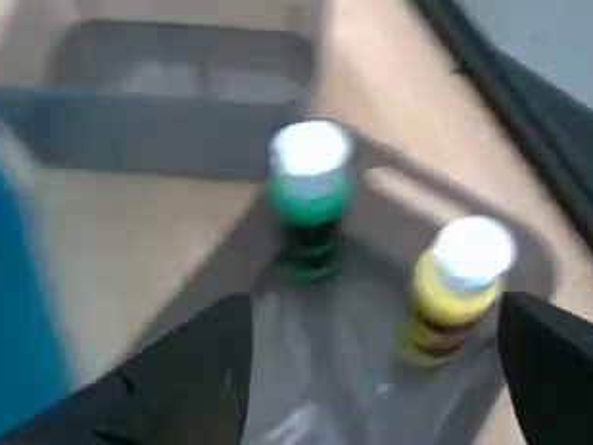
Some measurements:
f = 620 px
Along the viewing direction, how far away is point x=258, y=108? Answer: 12.0 inches
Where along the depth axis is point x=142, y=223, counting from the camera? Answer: 14.3 inches
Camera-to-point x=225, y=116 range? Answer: 12.3 inches
